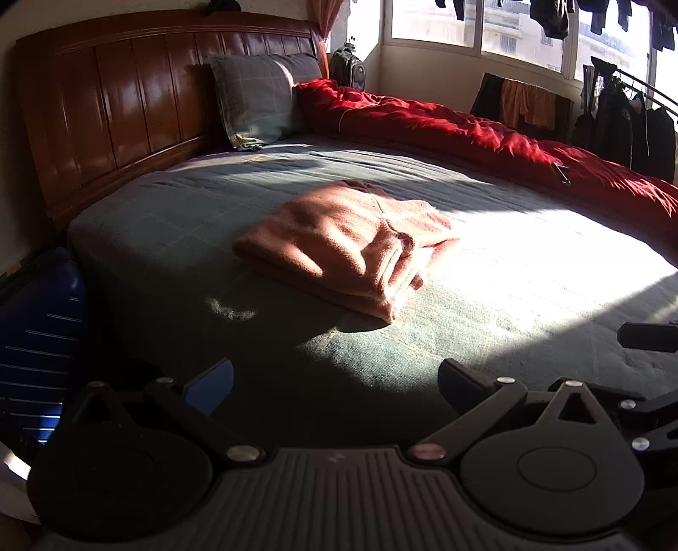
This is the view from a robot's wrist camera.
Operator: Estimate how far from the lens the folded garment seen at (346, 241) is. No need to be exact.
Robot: 39cm.
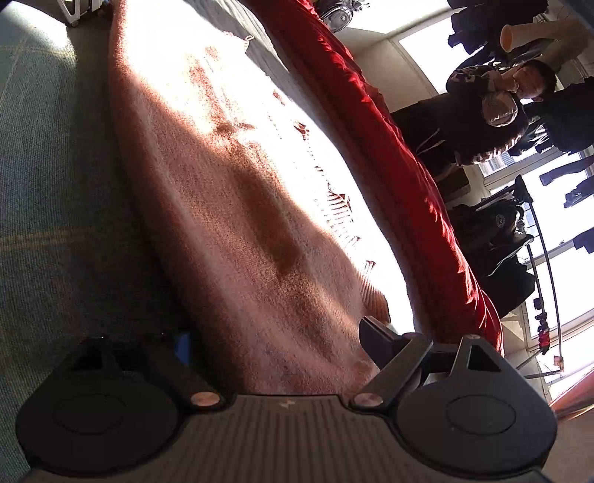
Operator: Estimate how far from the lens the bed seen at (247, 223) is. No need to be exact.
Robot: 17cm.
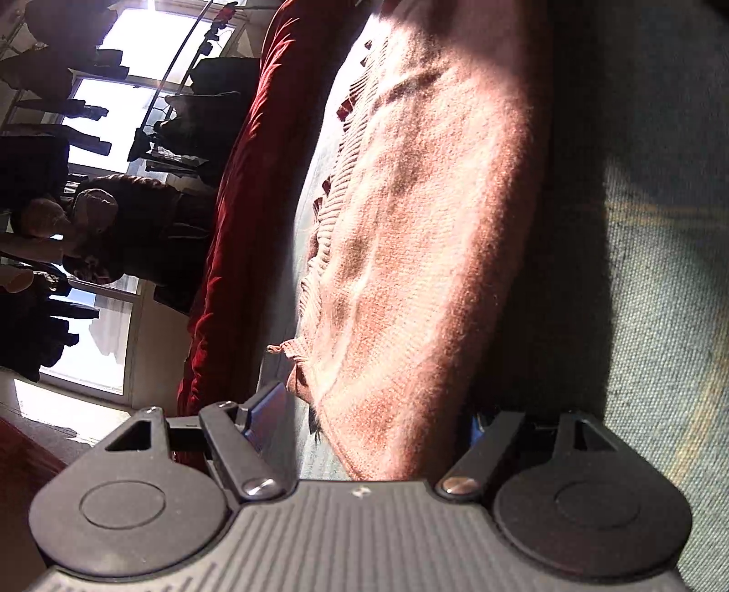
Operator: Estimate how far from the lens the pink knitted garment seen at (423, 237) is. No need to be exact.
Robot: 17cm.
